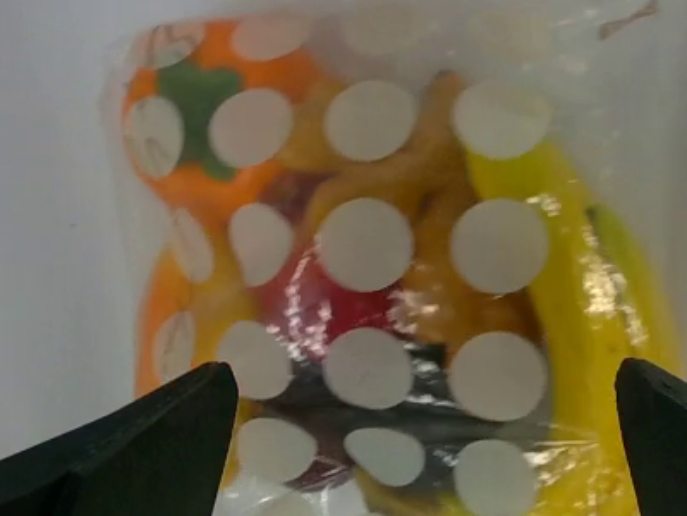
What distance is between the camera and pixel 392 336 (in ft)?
0.720

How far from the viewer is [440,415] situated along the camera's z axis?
22.2cm

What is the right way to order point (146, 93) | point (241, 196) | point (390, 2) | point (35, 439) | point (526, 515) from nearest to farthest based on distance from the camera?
1. point (526, 515)
2. point (241, 196)
3. point (146, 93)
4. point (390, 2)
5. point (35, 439)

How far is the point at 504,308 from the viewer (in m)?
0.208

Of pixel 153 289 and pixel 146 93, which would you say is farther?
pixel 153 289

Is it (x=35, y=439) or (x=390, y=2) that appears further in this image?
(x=35, y=439)

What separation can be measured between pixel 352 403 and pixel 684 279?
140 mm

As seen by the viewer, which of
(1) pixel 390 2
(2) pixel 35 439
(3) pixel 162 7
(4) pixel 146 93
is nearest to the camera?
(4) pixel 146 93

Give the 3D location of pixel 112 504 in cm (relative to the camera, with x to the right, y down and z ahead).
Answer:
(-3.2, 3.5, 9.6)

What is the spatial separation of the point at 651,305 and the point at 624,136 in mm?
77

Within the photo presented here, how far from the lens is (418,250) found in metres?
0.214

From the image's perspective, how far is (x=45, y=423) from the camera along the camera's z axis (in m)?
0.383

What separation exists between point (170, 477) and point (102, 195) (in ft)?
0.849

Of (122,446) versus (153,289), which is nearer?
(122,446)

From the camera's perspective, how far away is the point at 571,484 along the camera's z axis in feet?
0.694

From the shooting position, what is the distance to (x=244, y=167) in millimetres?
238

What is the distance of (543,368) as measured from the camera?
20.7cm

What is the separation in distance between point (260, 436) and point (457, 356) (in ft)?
0.281

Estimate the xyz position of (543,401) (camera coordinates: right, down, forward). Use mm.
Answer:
(64, 46, 209)

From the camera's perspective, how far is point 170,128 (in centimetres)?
25.3

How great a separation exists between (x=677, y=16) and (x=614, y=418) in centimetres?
15.3

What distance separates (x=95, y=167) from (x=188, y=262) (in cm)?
11.4

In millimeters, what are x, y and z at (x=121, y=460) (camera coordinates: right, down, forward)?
(-32, 29, 99)
